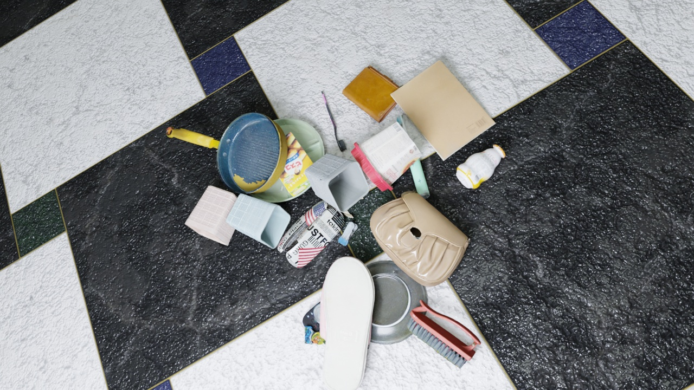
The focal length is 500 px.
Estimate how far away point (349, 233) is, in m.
1.126
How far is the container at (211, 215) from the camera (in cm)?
119.7
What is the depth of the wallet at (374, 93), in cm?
124.2
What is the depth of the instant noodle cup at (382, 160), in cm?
111.9
